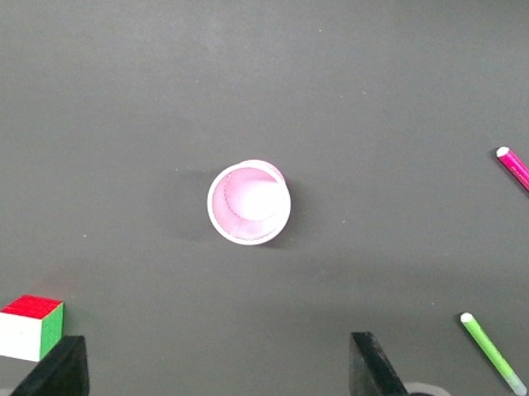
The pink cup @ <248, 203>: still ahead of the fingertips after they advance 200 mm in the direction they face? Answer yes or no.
yes
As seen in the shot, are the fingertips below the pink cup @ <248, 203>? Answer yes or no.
yes
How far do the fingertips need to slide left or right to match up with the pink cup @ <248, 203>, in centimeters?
1 right
